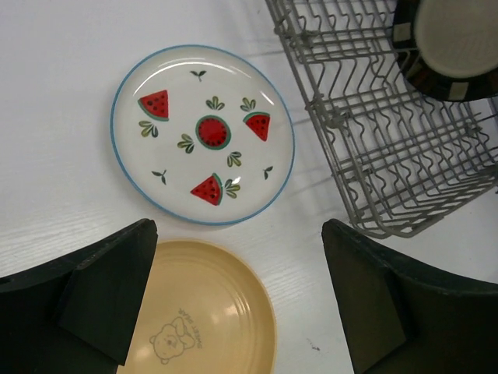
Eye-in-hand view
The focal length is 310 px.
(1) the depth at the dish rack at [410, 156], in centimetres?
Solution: 46.3 cm.
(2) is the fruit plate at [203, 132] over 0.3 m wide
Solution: No.
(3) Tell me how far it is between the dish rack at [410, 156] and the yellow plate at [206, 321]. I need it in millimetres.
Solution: 377 mm.
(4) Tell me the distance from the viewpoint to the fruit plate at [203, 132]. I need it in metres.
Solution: 0.343 m.
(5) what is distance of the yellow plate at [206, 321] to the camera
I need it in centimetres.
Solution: 30.9 cm.
